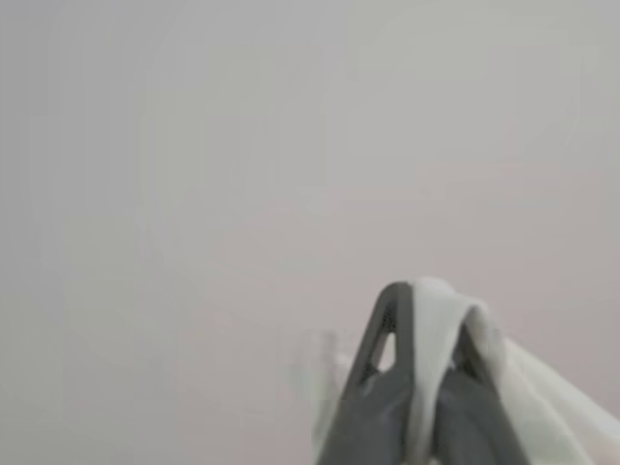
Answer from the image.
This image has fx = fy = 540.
Q1. What's the distance from my viewpoint to point [245, 363]?
A. 69 cm B. 47 cm C. 33 cm D. 99 cm
A1. C

Q2. How far from the camera would you say point [76, 435] is?
A. 16 cm B. 31 cm C. 8 cm
A2. B

Q3. How far apart are point [250, 150] and point [245, 363] in real space, point to point?
A. 12 cm B. 6 cm
A3. A

Q4. Camera-to-point [268, 97] range?
A. 16 cm B. 8 cm C. 31 cm
A4. C

Q5. I need to know: is point [472, 74] over 60 cm from the camera?
A. No B. Yes
A5. A

